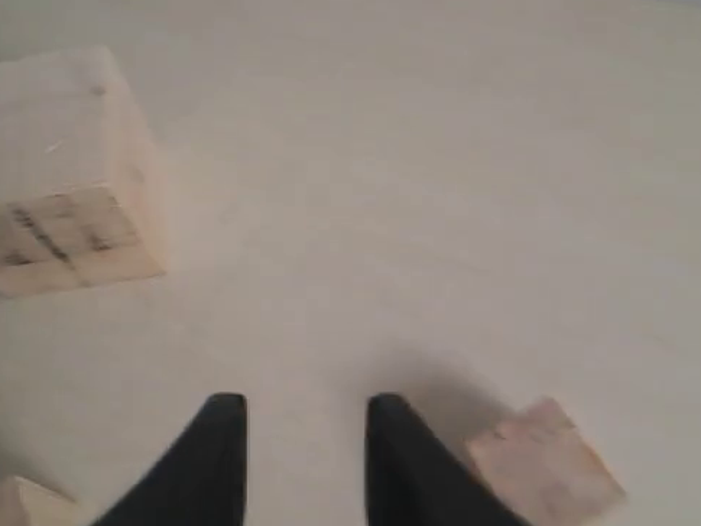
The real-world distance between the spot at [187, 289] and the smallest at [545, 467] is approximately 0.176 m.
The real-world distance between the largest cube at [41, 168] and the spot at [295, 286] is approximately 0.123 m.
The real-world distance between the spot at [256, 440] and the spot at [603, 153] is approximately 0.220 m.
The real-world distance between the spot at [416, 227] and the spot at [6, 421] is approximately 0.207 m.
